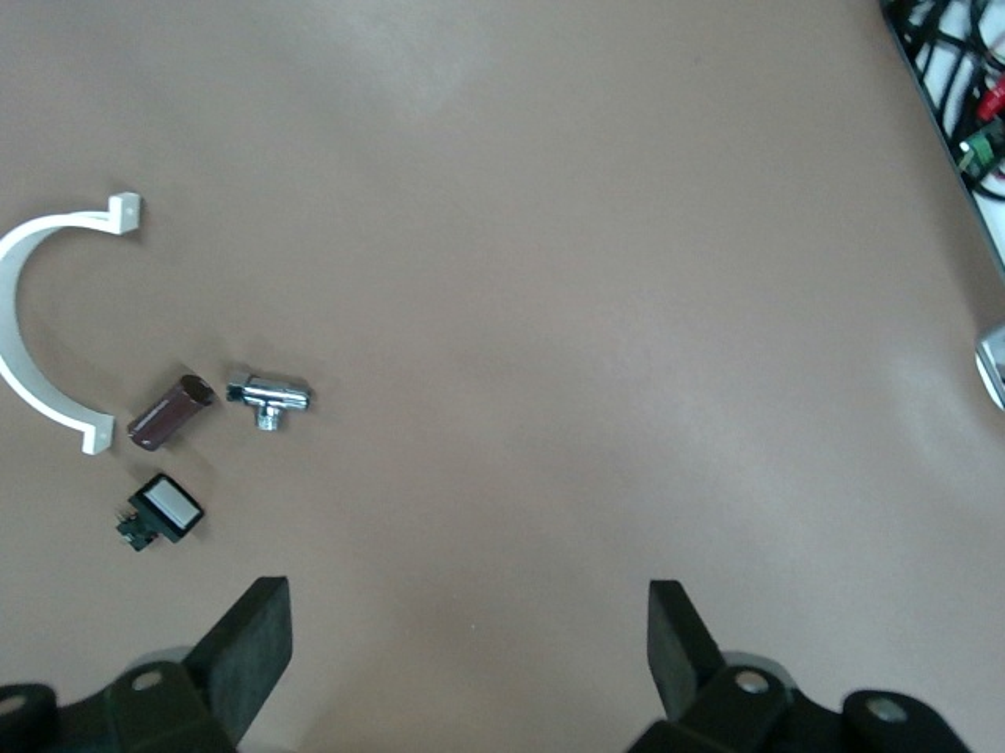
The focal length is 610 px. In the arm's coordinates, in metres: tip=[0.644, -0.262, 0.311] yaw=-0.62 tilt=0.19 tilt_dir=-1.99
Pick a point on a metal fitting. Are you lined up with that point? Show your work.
Metal fitting: pixel (274, 396)
Going straight down, the gripper lands at: (477, 353)
Gap right in the image ≈ -0.154 m
Gap up in the image ≈ -0.025 m
Image right, in the arm's axes = (cos(yaw), sin(yaw)) = (cos(-0.62), sin(-0.62)) = (0.814, -0.581)
Image up, in the arm's axes = (-sin(yaw), cos(yaw)) = (0.581, 0.814)
Move = gap right × image right + gap up × image up = -0.154 × (0.814, -0.581) + (-0.025) × (0.581, 0.814) = (-0.140, 0.069) m
New position = tip + move = (0.644, -0.262) + (-0.140, 0.069) = (0.504, -0.193) m
Length of the move = √((-0.140)² + 0.069²) = 0.156 m
Lined up (within 0.02 m)? 0.156 ≥ 0.02, so no
